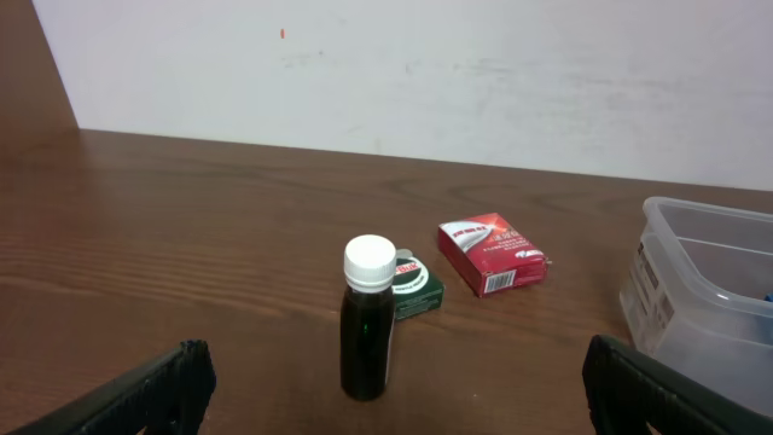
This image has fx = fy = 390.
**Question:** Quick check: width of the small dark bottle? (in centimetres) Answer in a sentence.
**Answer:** The physical width of the small dark bottle comes out to 3 cm.

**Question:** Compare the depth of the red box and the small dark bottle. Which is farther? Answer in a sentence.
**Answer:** Of the red box and the small dark bottle, the one sitting further away is the red box.

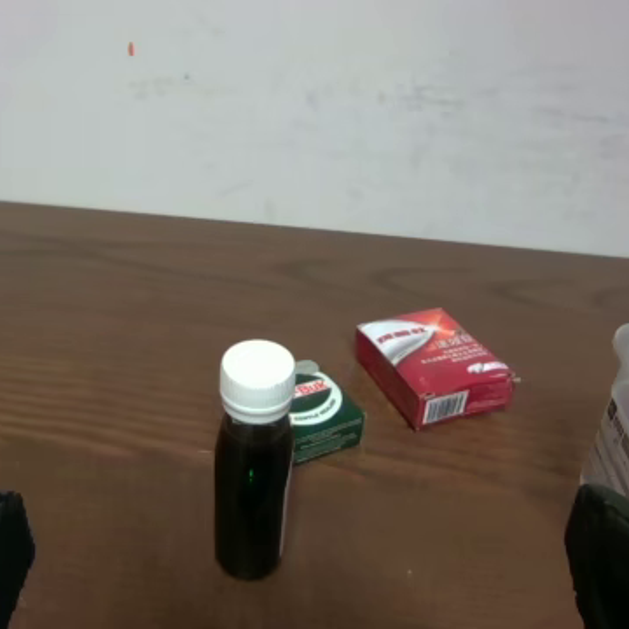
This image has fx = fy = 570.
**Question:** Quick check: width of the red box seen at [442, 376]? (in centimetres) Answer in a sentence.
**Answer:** The physical width of the red box seen at [442, 376] comes out to 8 cm.

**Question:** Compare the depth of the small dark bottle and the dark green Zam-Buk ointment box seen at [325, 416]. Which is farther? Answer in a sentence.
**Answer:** Of the small dark bottle and the dark green Zam-Buk ointment box seen at [325, 416], the one sitting further away is the dark green Zam-Buk ointment box.

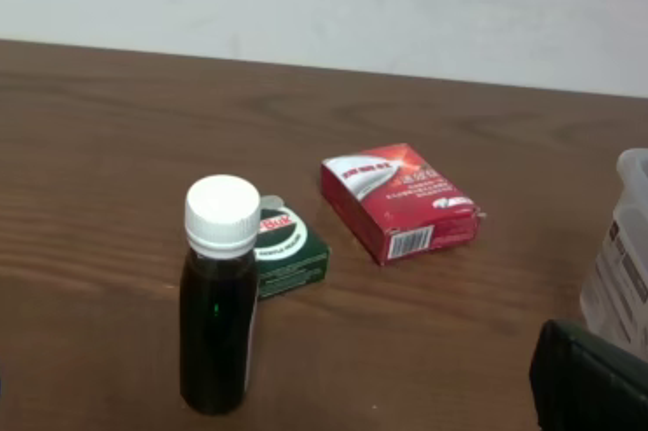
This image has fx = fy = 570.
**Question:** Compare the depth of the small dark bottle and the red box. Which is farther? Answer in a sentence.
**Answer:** Of the small dark bottle and the red box, the one sitting further away is the red box.

